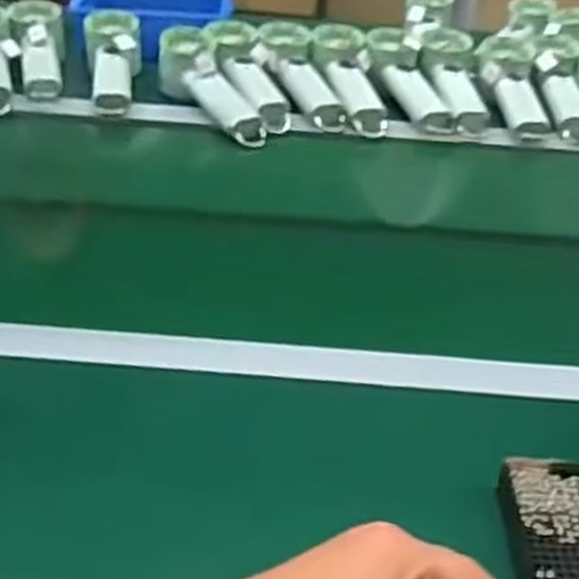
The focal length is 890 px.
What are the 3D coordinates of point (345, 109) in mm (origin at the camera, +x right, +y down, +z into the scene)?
(63, -201, 1037)

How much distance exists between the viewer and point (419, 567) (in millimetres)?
391

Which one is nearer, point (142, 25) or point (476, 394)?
point (476, 394)

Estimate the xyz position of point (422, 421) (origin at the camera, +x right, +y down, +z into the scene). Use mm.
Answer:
(89, 88, 590)

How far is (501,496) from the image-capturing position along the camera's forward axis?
1.794 ft

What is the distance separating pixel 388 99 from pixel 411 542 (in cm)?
75.6

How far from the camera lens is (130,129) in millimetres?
1094

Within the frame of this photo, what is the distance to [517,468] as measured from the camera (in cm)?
55.1

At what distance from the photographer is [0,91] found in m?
1.034

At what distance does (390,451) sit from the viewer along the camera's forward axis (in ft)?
1.920

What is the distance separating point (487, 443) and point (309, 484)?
12.4 cm

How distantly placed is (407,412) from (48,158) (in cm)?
74.2

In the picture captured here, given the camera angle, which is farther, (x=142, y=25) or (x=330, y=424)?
(x=142, y=25)

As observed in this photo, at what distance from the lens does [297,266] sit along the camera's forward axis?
1380 mm

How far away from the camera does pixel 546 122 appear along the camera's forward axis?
41.23 inches

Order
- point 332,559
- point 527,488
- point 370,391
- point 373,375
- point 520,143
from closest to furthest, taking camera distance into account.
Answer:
point 332,559
point 527,488
point 370,391
point 373,375
point 520,143

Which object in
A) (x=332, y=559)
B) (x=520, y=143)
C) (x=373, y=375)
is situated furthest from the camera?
(x=520, y=143)

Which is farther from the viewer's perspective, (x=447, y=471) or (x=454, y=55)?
(x=454, y=55)

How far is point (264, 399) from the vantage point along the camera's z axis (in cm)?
57.4

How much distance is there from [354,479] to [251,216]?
80.3 cm

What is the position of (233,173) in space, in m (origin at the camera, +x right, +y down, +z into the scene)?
(-0.081, -0.166, 1.312)

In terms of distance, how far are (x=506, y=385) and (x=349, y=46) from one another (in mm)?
611

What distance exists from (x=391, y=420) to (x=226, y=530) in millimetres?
133
